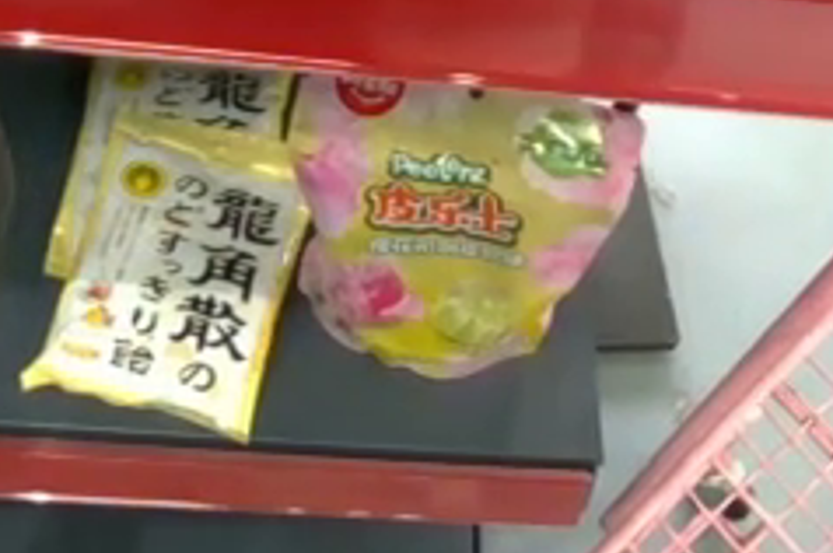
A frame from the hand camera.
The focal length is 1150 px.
Locate any snack packets and estimate the distance from the camera (cm). -> [176, 250], 68 cm
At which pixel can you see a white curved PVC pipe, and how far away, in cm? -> This image doesn't seem to have a white curved PVC pipe in it.
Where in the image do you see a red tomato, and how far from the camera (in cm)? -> There isn't a red tomato in this view.
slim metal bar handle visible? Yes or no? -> no
